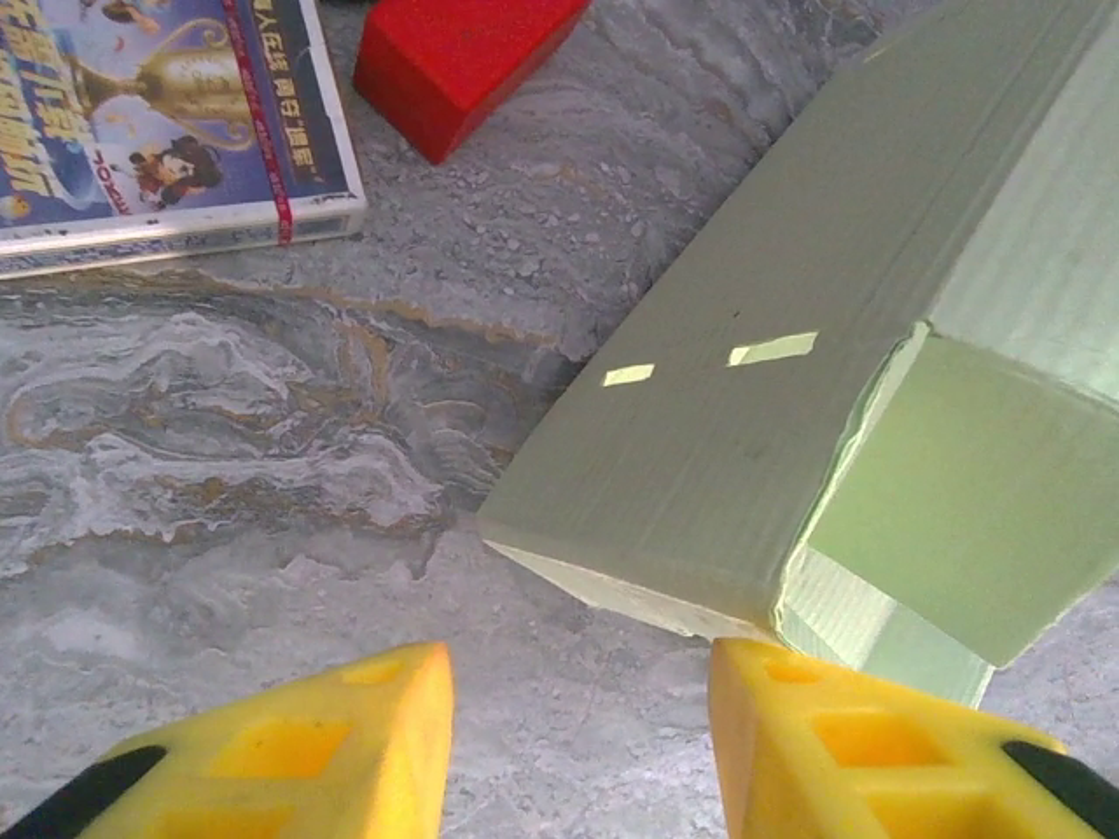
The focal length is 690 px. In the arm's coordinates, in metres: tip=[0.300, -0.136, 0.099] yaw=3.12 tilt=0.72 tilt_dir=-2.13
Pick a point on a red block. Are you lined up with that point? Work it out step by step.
Red block: at (441, 62)
Going straight down, the gripper lands at: (437, 610)
Gap right in the picture ≈ -0.011 m
Gap up in the picture ≈ 0.124 m
Picture right, in the arm's axes = (cos(yaw), sin(yaw)) = (cos(3.12), sin(3.12)) = (-1.000, 0.022)
Picture up, in the arm's axes = (-sin(yaw), cos(yaw)) = (-0.022, -1.000)
Move = gap right × picture right + gap up × picture up = -0.011 × (-1.000, 0.022) + 0.124 × (-0.022, -1.000) = (0.008, -0.124) m
Goal = tip + move = (0.300, -0.136) + (0.008, -0.124) = (0.308, -0.260) m
Distance to move = √(0.008² + (-0.124)²) = 0.124 m
Lined up (within 0.02 m)? 0.124 ≥ 0.02, so no
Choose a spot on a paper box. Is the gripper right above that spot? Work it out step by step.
Paper box: at (841, 441)
Going straight down, the gripper lands at: (437, 610)
Gap right in the picture ≈ 0.028 m
Gap up in the picture ≈ 0.032 m
Picture right, in the arm's axes = (cos(yaw), sin(yaw)) = (cos(3.12), sin(3.12)) = (-1.000, 0.022)
Picture up, in the arm's axes = (-sin(yaw), cos(yaw)) = (-0.022, -1.000)
Move = gap right × picture right + gap up × picture up = 0.028 × (-1.000, 0.022) + 0.032 × (-0.022, -1.000) = (-0.029, -0.031) m
Goal = tip + move = (0.300, -0.136) + (-0.029, -0.031) = (0.271, -0.167) m
Distance to move = √((-0.029)² + (-0.031)²) = 0.042 m
Lined up (within 0.02 m)? 0.042 ≥ 0.02, so no
